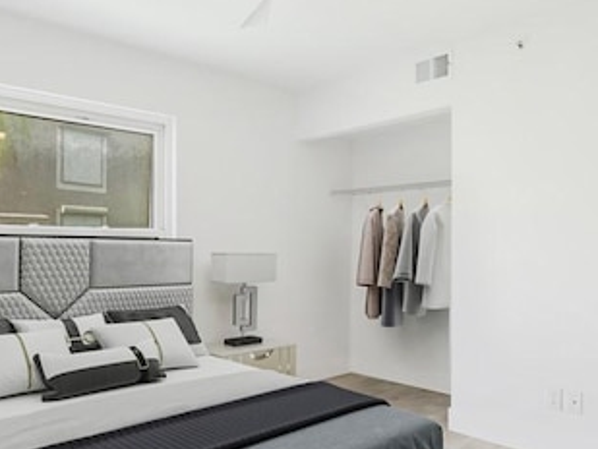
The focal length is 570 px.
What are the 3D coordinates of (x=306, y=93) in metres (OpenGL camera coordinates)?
(0.06, 1.09, -4.80)

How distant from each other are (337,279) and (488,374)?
1882 millimetres

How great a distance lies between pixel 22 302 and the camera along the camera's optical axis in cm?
310

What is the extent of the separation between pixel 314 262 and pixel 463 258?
1.58 m

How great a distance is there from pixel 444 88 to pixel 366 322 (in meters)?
2.23

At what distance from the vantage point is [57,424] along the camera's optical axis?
2.00m

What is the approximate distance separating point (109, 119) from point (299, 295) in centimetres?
208

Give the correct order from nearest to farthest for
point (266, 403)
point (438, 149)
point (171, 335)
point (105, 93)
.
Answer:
point (266, 403), point (171, 335), point (105, 93), point (438, 149)

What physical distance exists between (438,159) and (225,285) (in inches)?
77.6

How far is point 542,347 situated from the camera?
324 centimetres

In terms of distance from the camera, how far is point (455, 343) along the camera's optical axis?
3659 mm

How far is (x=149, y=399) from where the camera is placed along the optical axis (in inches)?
91.1

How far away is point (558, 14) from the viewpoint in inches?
127

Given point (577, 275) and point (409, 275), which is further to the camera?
point (409, 275)

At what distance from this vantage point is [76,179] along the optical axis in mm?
3627

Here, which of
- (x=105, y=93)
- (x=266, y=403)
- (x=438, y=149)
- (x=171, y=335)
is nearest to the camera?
(x=266, y=403)

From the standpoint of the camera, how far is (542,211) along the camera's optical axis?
327 cm

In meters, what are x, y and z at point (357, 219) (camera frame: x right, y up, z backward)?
(0.53, 0.04, -5.21)

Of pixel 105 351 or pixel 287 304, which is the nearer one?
pixel 105 351

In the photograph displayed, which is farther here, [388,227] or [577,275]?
[388,227]

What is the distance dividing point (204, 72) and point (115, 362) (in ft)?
7.85

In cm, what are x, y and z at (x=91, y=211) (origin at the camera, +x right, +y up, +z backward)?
(-135, 8, -368)

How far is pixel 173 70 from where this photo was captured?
402 cm
